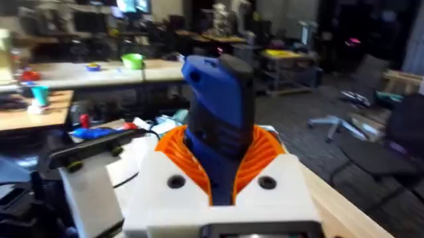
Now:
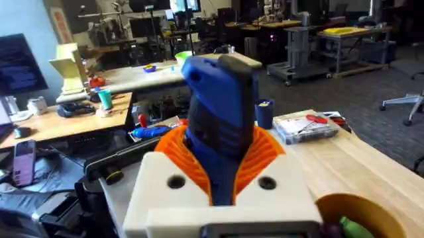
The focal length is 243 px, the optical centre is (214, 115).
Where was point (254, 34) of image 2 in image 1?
[203, 46]
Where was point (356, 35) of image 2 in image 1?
[293, 59]
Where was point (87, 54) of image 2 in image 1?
[18, 43]
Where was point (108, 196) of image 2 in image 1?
[67, 183]
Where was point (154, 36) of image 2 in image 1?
[99, 33]
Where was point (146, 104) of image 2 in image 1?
[87, 104]
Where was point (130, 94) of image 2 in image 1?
[71, 92]
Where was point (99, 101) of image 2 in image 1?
[32, 97]
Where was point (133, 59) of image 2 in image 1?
[75, 55]
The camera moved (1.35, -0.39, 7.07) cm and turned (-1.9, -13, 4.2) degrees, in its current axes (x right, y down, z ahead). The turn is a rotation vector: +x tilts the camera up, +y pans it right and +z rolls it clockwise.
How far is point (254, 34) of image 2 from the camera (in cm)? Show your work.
In image 1: (203, 46)
Lens distortion: small
With the camera's turn undone = (203, 46) rotated by (1.9, 13, -4.2) degrees = (253, 35)
Shift in x = 253 - 254 = -1 px, too small to triangulate
Depth by eye ≈ 480.4 cm
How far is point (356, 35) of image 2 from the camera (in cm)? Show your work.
In image 1: (293, 59)
Lens distortion: small
With the camera's turn undone = (293, 59) rotated by (1.9, 13, -4.2) degrees = (356, 35)
Shift in x = 356 - 356 = 0 px, too small to triangulate
Depth by eye ≈ 373.8 cm
